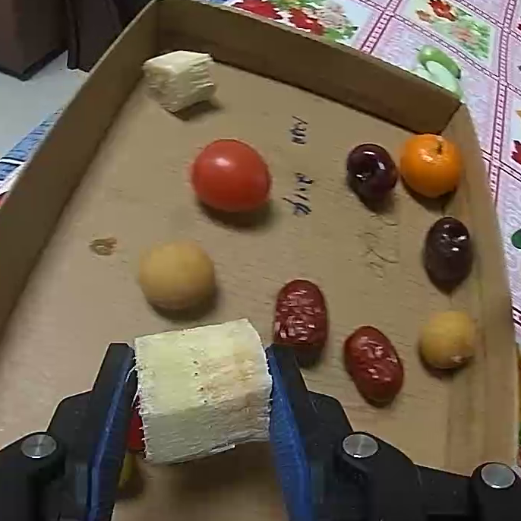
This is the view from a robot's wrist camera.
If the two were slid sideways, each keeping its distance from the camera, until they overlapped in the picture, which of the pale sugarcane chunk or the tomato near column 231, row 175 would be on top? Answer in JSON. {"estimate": "the pale sugarcane chunk"}
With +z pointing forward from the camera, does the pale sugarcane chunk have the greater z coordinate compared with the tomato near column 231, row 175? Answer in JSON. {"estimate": "no"}
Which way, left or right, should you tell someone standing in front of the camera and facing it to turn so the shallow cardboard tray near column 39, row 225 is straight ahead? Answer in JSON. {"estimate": "right"}
